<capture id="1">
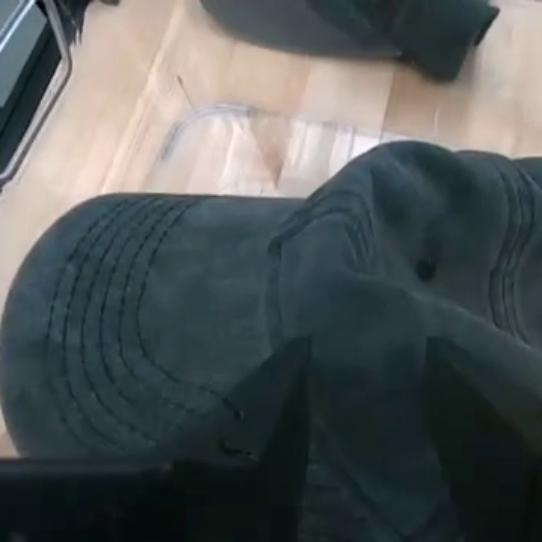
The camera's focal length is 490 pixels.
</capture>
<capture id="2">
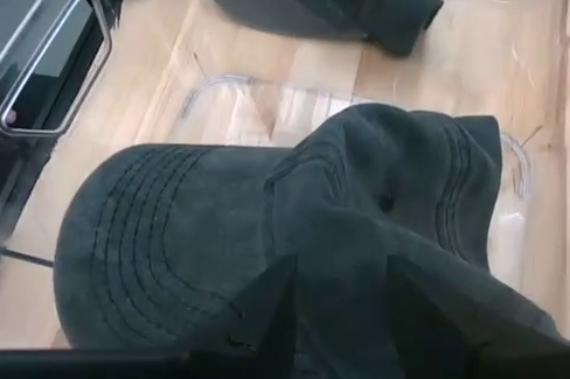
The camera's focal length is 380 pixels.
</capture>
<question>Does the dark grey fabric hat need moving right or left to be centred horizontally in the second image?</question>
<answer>left</answer>
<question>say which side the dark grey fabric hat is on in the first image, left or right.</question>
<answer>right</answer>
